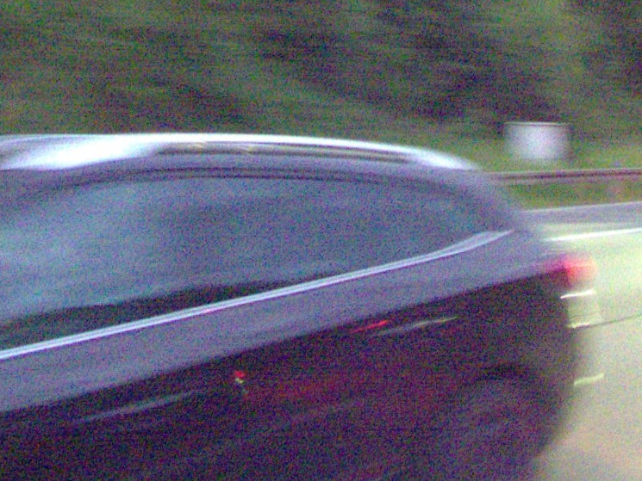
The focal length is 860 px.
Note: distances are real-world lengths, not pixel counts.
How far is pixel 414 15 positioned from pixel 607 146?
9343 millimetres

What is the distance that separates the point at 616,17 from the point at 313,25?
19.8 m

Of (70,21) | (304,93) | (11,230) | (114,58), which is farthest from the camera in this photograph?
(304,93)

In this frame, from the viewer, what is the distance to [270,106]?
2545 centimetres

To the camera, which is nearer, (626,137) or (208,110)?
(208,110)

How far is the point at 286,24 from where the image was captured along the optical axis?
1100 inches

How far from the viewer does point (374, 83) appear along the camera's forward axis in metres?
31.2

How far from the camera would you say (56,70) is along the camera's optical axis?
67.5 ft

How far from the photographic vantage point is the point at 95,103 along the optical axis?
21177 mm

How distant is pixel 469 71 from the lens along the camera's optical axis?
32.1 metres

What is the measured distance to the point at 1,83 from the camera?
20683 millimetres

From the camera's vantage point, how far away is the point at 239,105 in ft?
80.8

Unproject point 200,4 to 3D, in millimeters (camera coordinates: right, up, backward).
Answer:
(-3702, 7010, -26129)

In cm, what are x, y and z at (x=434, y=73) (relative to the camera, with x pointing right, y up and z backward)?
(431, 608, -3176)

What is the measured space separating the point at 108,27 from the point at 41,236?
19138 millimetres

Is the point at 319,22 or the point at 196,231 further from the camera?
the point at 319,22

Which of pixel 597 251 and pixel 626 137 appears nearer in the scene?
pixel 597 251

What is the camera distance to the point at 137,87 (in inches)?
809

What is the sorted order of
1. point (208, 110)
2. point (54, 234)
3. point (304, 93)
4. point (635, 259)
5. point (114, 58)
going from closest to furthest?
point (54, 234) < point (635, 259) < point (114, 58) < point (208, 110) < point (304, 93)

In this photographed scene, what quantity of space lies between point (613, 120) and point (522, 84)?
630 centimetres

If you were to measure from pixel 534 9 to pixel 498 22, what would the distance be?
132cm

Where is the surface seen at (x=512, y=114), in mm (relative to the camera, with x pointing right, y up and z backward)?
(6853, 4351, -29955)

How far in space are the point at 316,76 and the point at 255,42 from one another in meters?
2.31
